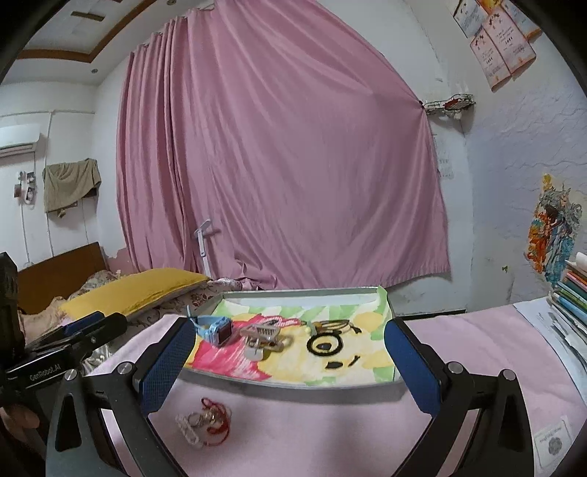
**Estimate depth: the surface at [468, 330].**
0.253 m

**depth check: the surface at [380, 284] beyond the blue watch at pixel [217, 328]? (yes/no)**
yes

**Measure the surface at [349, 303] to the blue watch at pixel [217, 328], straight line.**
0.249 m

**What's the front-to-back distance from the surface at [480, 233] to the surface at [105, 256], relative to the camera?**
1.061 m

